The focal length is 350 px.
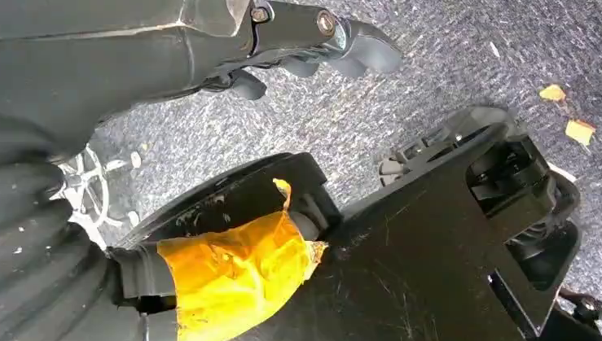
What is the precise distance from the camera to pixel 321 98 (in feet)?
2.176

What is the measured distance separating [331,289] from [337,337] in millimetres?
15

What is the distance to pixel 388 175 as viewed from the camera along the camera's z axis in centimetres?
61.7

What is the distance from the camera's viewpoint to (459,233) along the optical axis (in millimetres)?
145

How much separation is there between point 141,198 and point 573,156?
104.4cm

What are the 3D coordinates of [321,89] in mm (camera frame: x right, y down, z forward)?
(39, -152, 659)

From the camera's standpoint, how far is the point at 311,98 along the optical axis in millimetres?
674

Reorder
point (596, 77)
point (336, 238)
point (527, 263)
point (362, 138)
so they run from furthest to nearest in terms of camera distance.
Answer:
1. point (362, 138)
2. point (596, 77)
3. point (527, 263)
4. point (336, 238)

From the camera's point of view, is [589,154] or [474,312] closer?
[474,312]

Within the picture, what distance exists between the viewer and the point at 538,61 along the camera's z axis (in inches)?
18.46

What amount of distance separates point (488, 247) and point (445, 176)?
36mm

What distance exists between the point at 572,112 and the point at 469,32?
0.591 ft

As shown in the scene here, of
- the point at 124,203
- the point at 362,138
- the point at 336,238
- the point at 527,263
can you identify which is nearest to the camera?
the point at 336,238

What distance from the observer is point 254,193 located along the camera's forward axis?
0.124m

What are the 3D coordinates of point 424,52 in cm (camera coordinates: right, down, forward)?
(19.5, -18.7, 54.5)

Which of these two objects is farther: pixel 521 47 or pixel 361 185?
pixel 361 185

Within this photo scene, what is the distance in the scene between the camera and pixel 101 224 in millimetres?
1210

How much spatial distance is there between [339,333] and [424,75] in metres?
0.522

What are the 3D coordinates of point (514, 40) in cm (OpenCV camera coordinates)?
(30.1, -18.4, 47.8)

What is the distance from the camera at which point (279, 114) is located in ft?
2.374

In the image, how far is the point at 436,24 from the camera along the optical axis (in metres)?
0.527

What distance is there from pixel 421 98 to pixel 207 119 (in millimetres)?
500

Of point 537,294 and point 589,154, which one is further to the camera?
point 589,154
